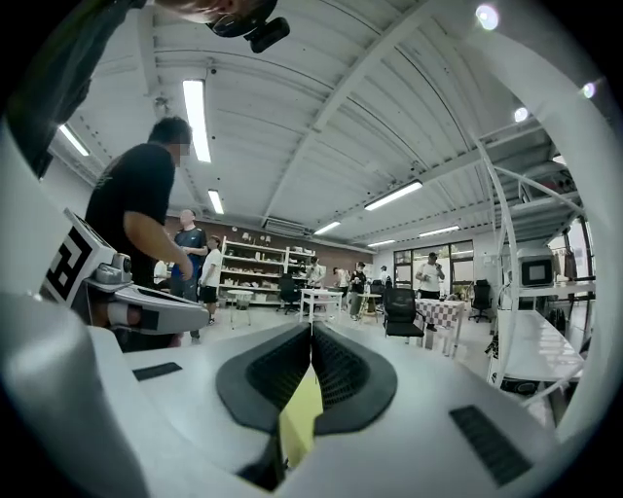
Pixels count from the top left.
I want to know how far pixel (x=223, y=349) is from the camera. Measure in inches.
2.4 inches
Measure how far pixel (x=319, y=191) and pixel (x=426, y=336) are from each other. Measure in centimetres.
358.2 centimetres
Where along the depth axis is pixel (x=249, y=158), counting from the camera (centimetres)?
208.8 centimetres
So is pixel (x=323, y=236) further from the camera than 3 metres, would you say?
yes
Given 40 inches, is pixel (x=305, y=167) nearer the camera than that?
no
